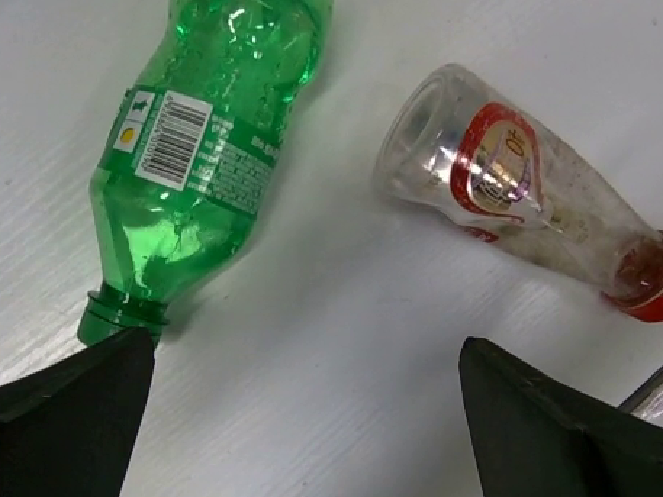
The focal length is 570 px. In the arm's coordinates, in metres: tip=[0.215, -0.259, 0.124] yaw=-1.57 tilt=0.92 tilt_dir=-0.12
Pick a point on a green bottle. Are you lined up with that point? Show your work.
Green bottle: at (179, 180)
Going straight down, the gripper lands at: (276, 327)
Error right in the picture: about -0.037 m
Error up in the picture: about 0.052 m
Picture right, in the arm's axes = (cos(yaw), sin(yaw)) = (cos(-1.57), sin(-1.57)) = (0.001, -1.000)
Picture up, in the arm's axes = (-sin(yaw), cos(yaw)) = (1.000, 0.001)
Move = error right * picture right + error up * picture up = -0.037 * (0.001, -1.000) + 0.052 * (1.000, 0.001) = (0.052, 0.037) m
Target = tip + move = (0.215, -0.259) + (0.052, 0.037) = (0.267, -0.222) m
Length of the move = sqrt(0.052^2 + 0.037^2) = 0.064 m
Lined up (within 0.02 m)? 0.064 >= 0.02, so no
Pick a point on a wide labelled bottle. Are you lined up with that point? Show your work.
Wide labelled bottle: at (463, 154)
Going straight down, the gripper lands at: (276, 327)
Error right in the picture: about 0.062 m
Error up in the picture: about 0.065 m
Picture right, in the arm's axes = (cos(yaw), sin(yaw)) = (cos(-1.57), sin(-1.57)) = (0.001, -1.000)
Picture up, in the arm's axes = (-sin(yaw), cos(yaw)) = (1.000, 0.001)
Move = error right * picture right + error up * picture up = 0.062 * (0.001, -1.000) + 0.065 * (1.000, 0.001) = (0.065, -0.062) m
Target = tip + move = (0.215, -0.259) + (0.065, -0.062) = (0.280, -0.321) m
Length of the move = sqrt(0.065^2 + (-0.062)^2) = 0.090 m
Lined up (within 0.02 m)? 0.090 >= 0.02, so no
